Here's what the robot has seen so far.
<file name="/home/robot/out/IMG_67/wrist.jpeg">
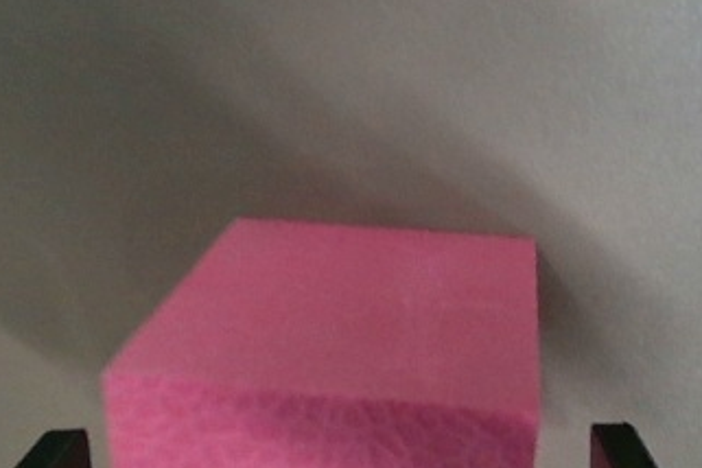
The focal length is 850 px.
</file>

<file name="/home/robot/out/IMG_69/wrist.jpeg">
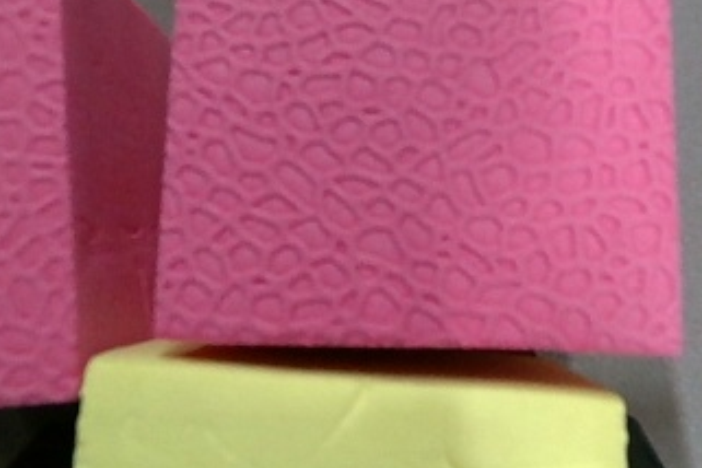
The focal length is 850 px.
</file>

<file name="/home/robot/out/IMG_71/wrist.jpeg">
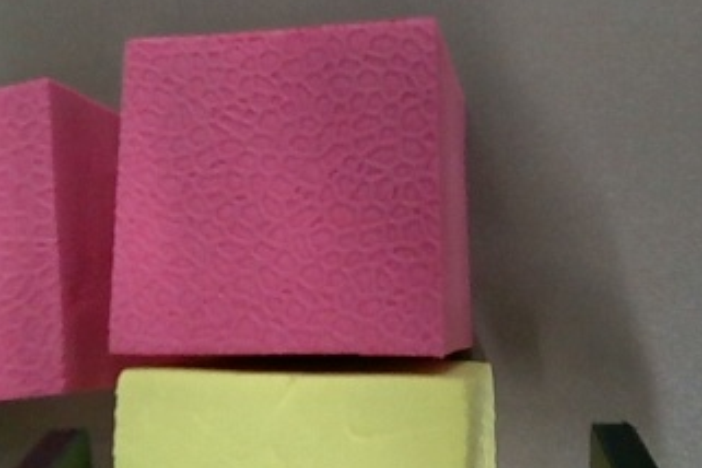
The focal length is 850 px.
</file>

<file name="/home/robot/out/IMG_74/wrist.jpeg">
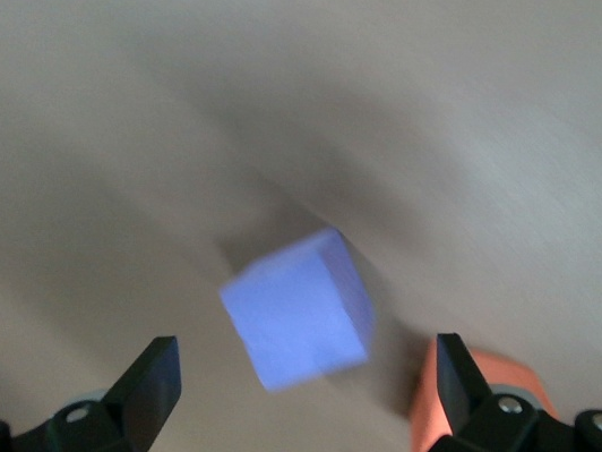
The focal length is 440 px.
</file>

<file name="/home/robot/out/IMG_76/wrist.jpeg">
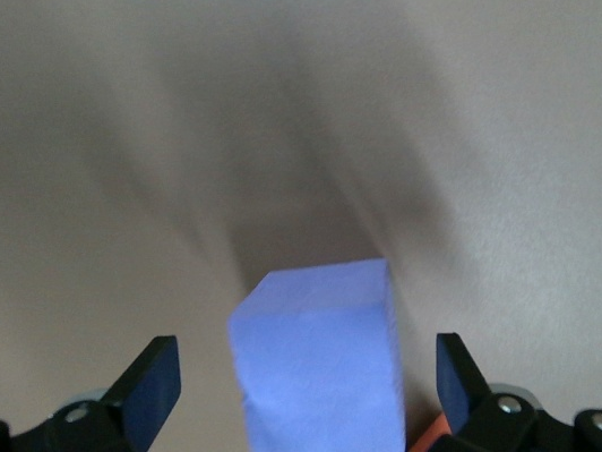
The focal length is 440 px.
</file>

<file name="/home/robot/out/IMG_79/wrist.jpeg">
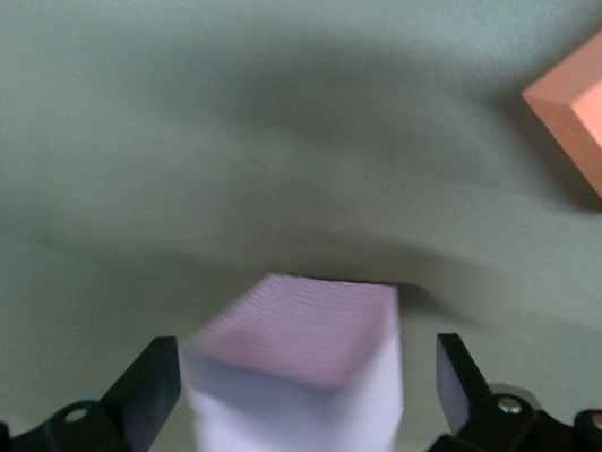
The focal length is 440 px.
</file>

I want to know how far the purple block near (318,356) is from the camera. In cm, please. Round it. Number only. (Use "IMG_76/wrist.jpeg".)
15
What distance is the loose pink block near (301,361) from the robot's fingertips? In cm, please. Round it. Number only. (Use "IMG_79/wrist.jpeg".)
3
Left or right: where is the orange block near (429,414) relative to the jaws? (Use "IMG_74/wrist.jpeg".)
right
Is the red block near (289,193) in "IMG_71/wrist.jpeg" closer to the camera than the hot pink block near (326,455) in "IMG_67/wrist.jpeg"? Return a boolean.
False
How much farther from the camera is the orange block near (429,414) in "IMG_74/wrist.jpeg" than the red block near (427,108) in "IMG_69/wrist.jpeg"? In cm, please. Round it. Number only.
13
